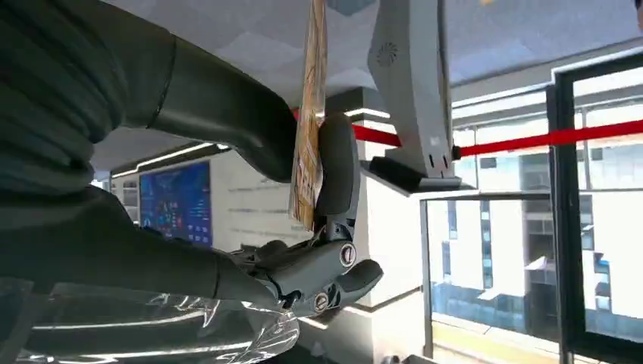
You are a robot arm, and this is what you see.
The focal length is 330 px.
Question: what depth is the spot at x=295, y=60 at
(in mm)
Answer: That's 2368mm.

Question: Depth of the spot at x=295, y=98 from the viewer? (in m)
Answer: Roughly 3.296m from the viewpoint.

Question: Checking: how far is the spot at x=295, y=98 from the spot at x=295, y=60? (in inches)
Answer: I get 36.7in.

